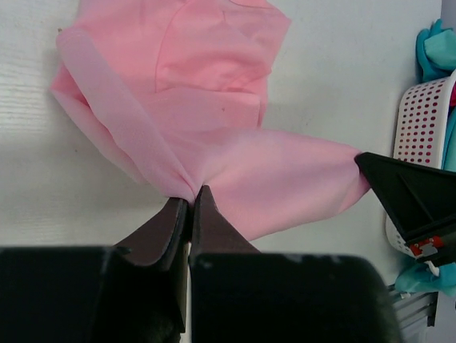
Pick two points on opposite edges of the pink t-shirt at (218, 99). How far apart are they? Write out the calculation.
Physical size ≈ 29.2 cm
Endpoints: (76, 19), (367, 183)
Apparent size = √((367 − 76)² + (183 − 19)²) = 334 px
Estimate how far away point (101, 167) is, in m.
0.292
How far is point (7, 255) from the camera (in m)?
0.033
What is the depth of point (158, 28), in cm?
30.6
